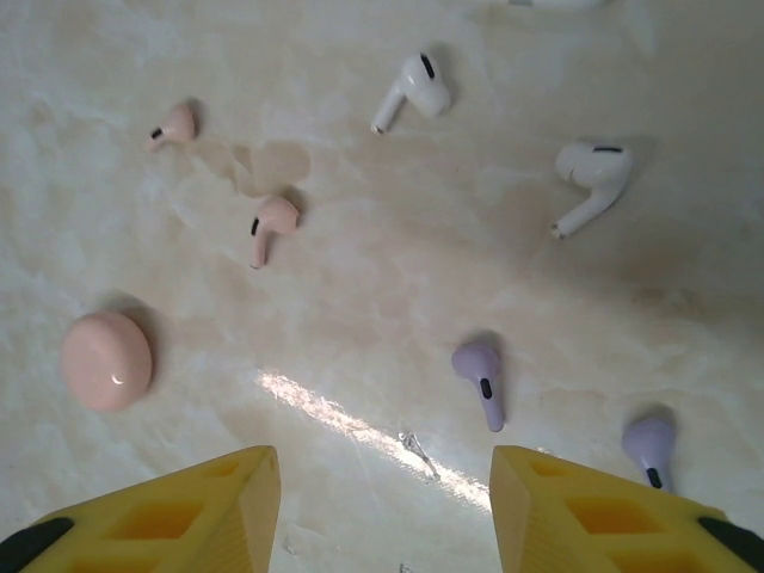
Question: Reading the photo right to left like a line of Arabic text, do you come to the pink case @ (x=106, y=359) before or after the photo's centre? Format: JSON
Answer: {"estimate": "after"}

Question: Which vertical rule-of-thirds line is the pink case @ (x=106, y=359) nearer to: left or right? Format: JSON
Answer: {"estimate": "left"}

